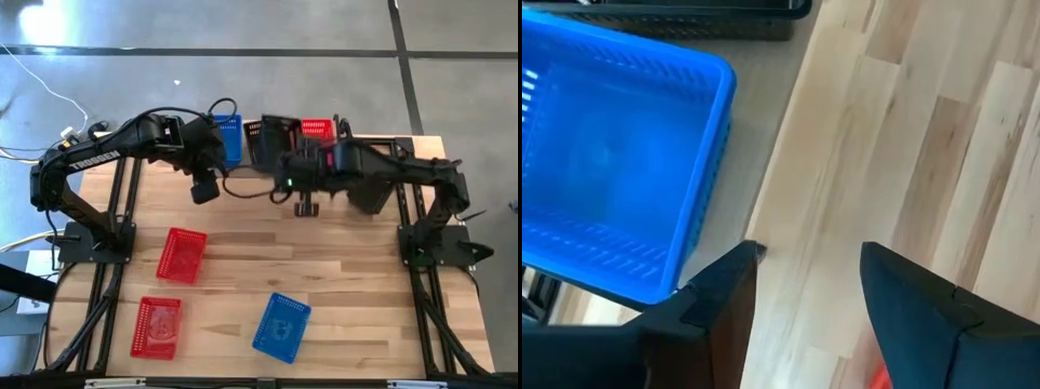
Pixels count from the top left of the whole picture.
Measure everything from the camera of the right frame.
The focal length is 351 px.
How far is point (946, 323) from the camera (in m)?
0.06
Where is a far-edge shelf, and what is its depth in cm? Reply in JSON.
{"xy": [759, 129], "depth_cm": 21.8}
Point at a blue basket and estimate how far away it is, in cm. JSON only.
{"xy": [577, 162], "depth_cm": 21.7}
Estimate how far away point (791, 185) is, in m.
0.36
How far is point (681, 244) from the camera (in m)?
0.15
